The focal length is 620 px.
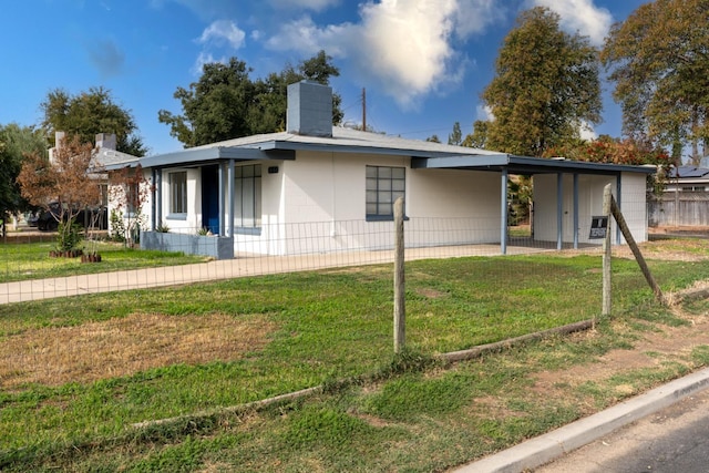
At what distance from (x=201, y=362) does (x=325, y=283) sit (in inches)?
192

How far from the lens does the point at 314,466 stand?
361cm

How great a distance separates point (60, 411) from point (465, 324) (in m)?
4.42

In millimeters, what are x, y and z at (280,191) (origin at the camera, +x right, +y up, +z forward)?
(-1903, 1173, 15984)

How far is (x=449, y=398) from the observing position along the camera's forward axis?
189 inches

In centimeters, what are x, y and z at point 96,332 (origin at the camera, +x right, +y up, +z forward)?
(-280, -105, 673)

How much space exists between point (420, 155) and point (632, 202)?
320 inches

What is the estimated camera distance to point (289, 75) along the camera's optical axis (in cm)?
4603

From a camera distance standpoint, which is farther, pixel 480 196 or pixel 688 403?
pixel 480 196

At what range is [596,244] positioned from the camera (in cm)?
2048

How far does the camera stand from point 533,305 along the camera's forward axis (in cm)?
843

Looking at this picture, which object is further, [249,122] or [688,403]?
[249,122]

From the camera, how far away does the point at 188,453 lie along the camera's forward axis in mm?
3715

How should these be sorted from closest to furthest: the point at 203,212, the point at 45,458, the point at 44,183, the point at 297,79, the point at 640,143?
the point at 45,458, the point at 44,183, the point at 203,212, the point at 640,143, the point at 297,79

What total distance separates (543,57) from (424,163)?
2113 centimetres

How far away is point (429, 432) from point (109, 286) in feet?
25.3

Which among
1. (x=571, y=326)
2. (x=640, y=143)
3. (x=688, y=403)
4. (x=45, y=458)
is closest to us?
(x=45, y=458)

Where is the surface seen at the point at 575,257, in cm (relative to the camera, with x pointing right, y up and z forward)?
(540, -51, 1512)

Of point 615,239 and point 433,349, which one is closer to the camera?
point 433,349

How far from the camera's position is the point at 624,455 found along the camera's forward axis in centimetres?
417

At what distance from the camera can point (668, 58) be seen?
87.5ft

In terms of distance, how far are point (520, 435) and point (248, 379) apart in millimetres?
2175

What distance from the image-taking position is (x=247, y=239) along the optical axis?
1705cm
